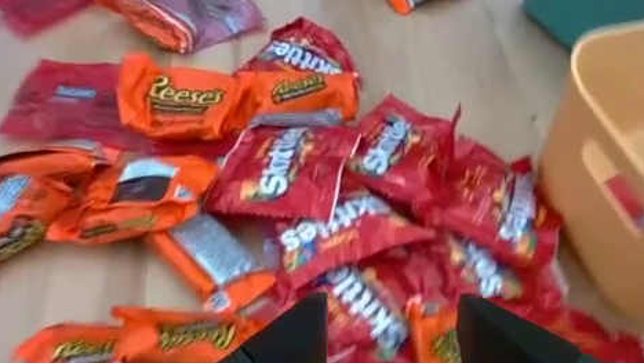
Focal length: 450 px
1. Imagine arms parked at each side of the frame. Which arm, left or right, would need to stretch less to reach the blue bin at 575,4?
right
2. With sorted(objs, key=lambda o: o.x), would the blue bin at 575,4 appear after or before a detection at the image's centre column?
after
